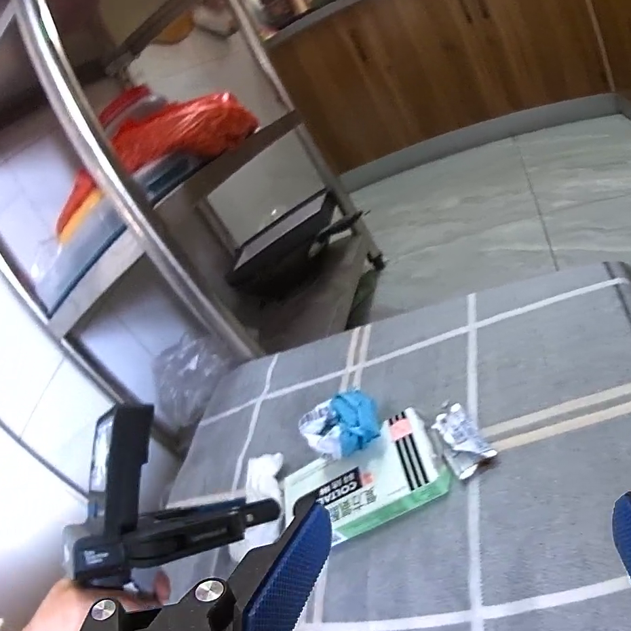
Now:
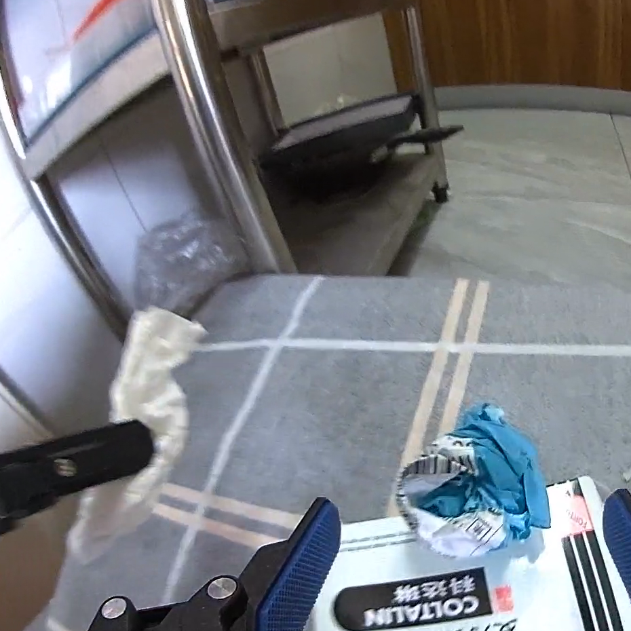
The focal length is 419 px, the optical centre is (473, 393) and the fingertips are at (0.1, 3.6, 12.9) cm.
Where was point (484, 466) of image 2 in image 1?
[337, 410]
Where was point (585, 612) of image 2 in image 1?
[408, 475]
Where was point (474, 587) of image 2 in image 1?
[354, 477]
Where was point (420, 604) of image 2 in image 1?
[330, 493]
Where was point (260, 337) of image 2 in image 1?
[249, 400]
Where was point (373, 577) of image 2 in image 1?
[309, 489]
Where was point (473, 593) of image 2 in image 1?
[353, 479]
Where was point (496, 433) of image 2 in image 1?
[346, 396]
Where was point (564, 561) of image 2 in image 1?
[396, 452]
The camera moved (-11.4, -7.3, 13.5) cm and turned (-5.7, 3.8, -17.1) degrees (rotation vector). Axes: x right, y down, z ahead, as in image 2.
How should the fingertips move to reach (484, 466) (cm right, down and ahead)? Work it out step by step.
Same point in image 1: (337, 410)
Lens distortion: too large to triangulate
Depth ≈ 14.1 cm
Right of the camera = (x - centre x) × depth / focal length = (484 - 473) × 14.1 / 419 = 0.4 cm
Down from the camera = (y - centre y) × depth / focal length = (466 - 393) × 14.1 / 419 = 2.5 cm
From the fingertips = (right, down, depth) - fingertips = (0.4, 2.5, 14.1) - (0.1, 3.6, 12.9) = (0.3, -1.1, 1.2) cm
Between the fingers? maybe
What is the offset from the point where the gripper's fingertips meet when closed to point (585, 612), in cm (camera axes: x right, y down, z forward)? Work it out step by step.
Same point in image 1: (408, 475)
Lens distortion: too large to triangulate
Depth ≈ 13.8 cm
Right of the camera ≈ 4.2 cm
Down from the camera ≈ 8.2 cm
From the fingertips = (right, down, depth) - fingertips = (4.2, 8.2, 13.8) - (0.1, 3.6, 12.9) = (4.1, 4.6, 0.9) cm
Between the fingers? no
